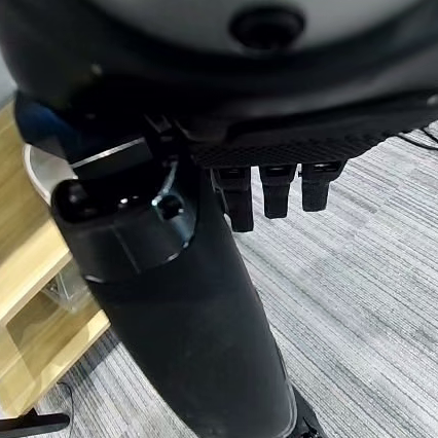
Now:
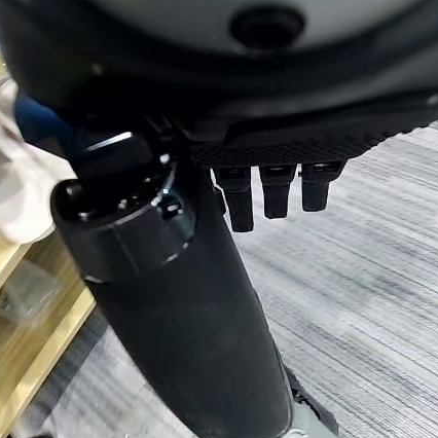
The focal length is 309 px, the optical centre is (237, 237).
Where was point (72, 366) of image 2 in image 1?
[100, 354]
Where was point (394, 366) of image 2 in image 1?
[422, 427]
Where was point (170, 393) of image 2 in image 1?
on the gripper
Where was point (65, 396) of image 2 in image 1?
[87, 381]
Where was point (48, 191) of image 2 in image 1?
hidden
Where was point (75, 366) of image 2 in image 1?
[102, 355]
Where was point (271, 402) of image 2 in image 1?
on the gripper
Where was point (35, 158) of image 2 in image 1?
hidden
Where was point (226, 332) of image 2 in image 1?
on the gripper
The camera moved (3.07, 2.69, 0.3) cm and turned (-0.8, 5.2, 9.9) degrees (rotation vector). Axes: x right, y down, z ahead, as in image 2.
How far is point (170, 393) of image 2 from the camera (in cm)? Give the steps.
In image 1: it moves with the camera, so can't triangulate
Depth ≈ 7.0 cm
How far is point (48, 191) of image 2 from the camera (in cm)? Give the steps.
In image 1: hidden, so can't triangulate
Depth ≈ 36.6 cm
